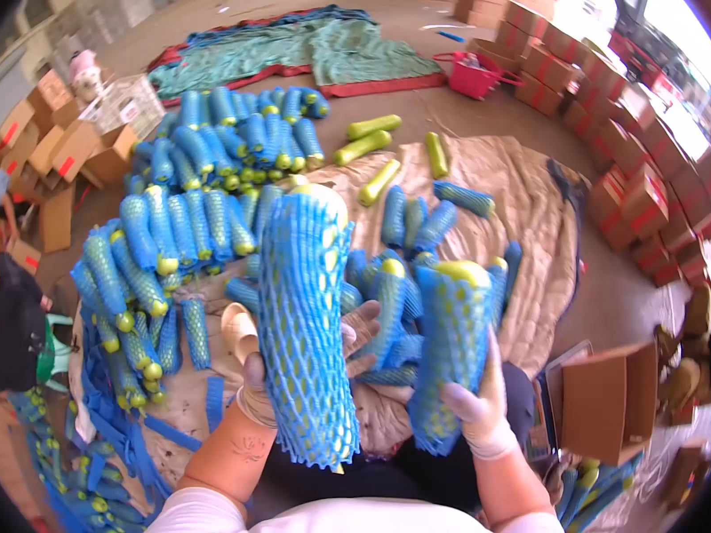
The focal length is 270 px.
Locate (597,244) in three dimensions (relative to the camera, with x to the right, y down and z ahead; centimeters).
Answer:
(106.4, -8.5, 83.9)

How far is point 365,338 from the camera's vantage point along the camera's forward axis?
0.298m

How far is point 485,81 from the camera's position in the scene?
3.282 feet

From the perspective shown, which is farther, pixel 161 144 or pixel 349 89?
pixel 349 89

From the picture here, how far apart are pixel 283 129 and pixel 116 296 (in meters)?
0.790

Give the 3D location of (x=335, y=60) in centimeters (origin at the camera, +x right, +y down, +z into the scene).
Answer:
(-10.7, -114.4, 119.6)

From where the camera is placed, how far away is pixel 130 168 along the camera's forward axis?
89.1cm

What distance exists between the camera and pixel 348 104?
108.2cm

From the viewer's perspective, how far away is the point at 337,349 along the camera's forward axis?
0.206 metres

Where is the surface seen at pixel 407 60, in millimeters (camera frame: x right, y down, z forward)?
(308, -1177, 1215)

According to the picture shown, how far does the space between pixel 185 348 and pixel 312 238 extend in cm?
74.7

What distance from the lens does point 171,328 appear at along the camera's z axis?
2.262 feet

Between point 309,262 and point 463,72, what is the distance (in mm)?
1394

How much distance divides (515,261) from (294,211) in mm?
794

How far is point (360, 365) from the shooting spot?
0.302m

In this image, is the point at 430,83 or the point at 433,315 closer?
the point at 433,315

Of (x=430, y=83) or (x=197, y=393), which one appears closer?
(x=197, y=393)

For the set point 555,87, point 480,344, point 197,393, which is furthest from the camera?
point 555,87

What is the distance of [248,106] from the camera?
89.6 cm

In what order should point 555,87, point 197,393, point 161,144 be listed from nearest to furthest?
point 197,393 → point 161,144 → point 555,87

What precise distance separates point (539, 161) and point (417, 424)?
1270 millimetres

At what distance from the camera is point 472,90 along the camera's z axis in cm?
105.9

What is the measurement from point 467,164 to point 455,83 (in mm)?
531
